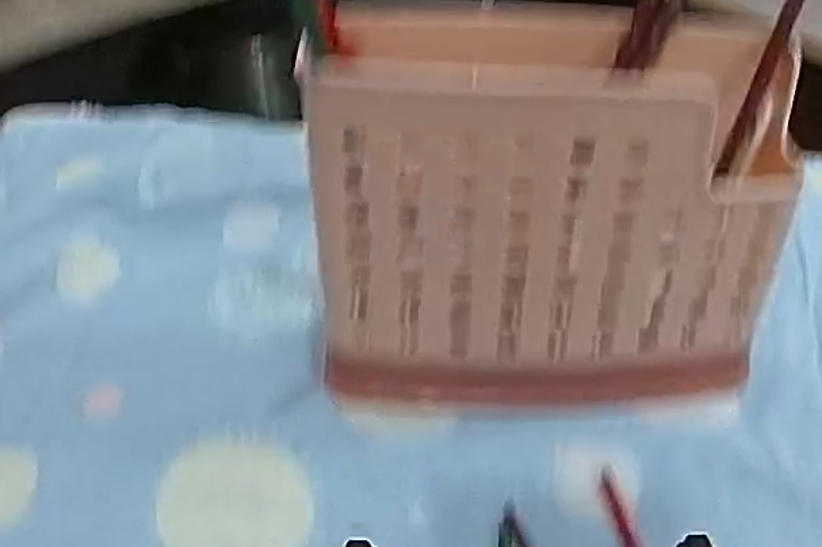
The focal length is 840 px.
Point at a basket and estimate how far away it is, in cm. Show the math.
Position in the image: (526, 228)
Endpoints: (314, 204), (794, 204)
Size in pixels = 794 − 314 = 480 px
True size ≈ 17.7 cm
Depth = focal length × true size / size in pixels = 840 × 17.7 / 480 = 31.0 cm
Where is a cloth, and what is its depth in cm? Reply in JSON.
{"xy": [98, 466], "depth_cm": 29.7}
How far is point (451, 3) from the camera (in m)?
0.890
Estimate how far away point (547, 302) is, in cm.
31.5
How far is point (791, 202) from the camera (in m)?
0.303
